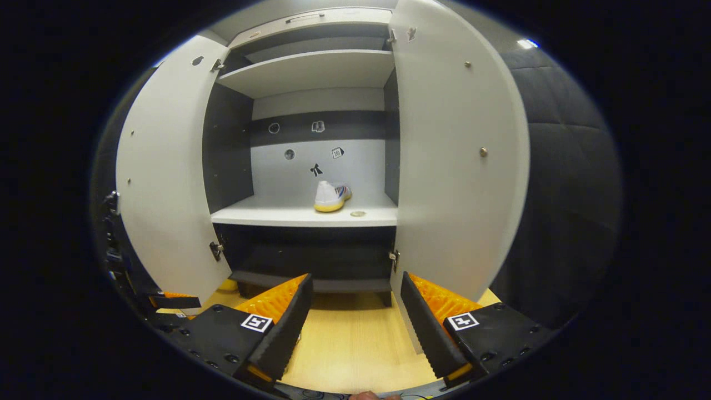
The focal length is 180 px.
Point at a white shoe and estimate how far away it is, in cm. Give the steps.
Location: (331, 195)
Edge pixels: (316, 194), (344, 201)
Span in the image = √((344 − 316)² + (201 − 194)²) = 29 px
Physical span ≈ 6.6 cm
Depth = focal length × physical span ÷ span in the image = 180 × 6.6 ÷ 29 = 41.0 cm
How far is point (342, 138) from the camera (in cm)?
56.5
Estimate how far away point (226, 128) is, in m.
0.373
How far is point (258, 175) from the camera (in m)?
0.590
